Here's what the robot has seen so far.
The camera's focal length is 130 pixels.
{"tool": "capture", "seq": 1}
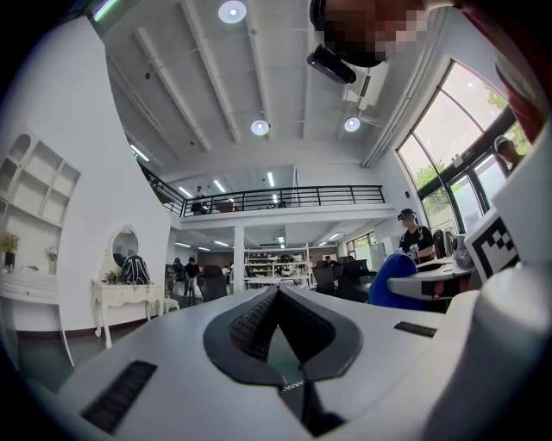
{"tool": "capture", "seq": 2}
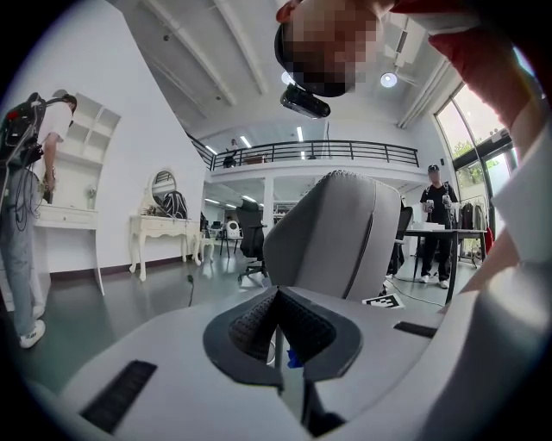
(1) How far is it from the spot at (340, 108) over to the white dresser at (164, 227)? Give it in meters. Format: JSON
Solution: {"estimate_m": 4.86}
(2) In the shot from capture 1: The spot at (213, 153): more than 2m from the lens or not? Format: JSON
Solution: {"estimate": true}
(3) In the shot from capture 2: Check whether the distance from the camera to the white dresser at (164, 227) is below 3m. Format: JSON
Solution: {"estimate": true}
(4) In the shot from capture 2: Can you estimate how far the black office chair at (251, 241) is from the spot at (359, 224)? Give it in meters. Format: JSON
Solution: {"estimate_m": 1.25}
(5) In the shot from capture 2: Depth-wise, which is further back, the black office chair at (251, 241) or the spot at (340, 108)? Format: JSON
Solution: {"estimate": "spot at (340, 108)"}
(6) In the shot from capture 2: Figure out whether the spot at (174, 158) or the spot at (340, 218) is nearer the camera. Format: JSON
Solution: {"estimate": "spot at (340, 218)"}
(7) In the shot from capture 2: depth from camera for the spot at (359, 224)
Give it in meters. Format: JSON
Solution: {"estimate_m": 0.24}
